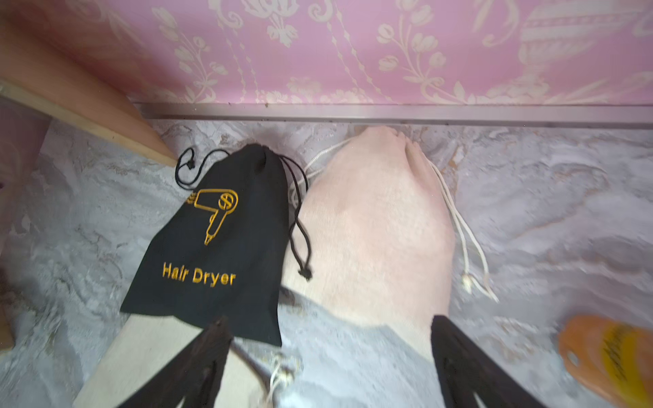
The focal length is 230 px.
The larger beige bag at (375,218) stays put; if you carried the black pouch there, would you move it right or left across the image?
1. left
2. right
2. right
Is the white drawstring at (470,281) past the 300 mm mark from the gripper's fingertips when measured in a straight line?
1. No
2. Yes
1. No
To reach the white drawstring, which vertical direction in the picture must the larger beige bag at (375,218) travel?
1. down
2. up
1. down
